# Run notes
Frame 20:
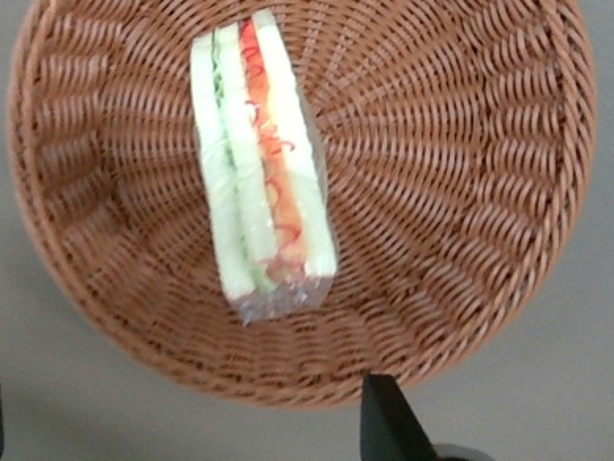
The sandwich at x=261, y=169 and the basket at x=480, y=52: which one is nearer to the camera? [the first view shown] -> I'd say the sandwich.
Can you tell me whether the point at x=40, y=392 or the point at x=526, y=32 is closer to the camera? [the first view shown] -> Should be the point at x=526, y=32.
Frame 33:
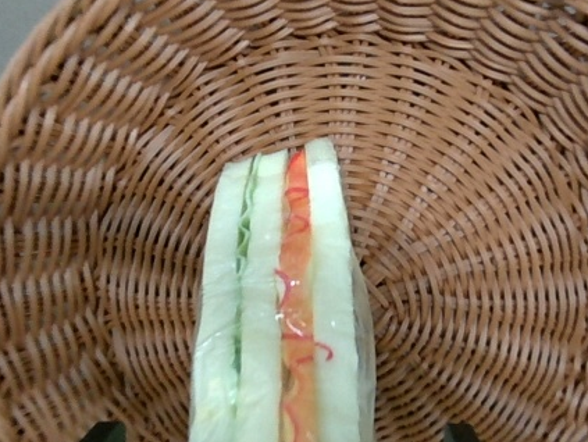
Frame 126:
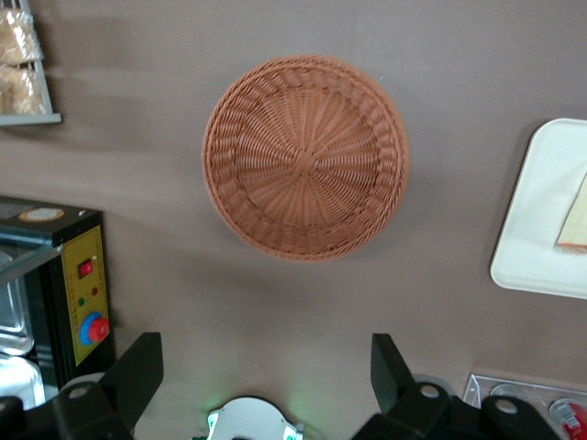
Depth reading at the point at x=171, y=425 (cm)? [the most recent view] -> 78.6 centimeters.
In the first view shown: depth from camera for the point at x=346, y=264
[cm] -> The camera is 36.8 centimeters from the point at x=346, y=264.
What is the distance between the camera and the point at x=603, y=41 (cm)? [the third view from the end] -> Roughly 35.6 centimeters from the viewpoint.
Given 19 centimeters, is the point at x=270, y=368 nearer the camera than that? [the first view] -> No
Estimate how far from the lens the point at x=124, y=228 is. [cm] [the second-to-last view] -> Roughly 23.9 centimeters from the viewpoint.
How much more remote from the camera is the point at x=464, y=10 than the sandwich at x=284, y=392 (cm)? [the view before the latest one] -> Around 4.7 centimeters deeper.
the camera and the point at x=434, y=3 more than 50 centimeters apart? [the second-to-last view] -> No
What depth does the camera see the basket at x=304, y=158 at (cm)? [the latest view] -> Approximately 54.3 centimeters.
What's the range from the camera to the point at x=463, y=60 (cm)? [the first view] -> About 33.8 centimeters.
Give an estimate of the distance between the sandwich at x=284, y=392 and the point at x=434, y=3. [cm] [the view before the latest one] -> It's about 14.7 centimeters.
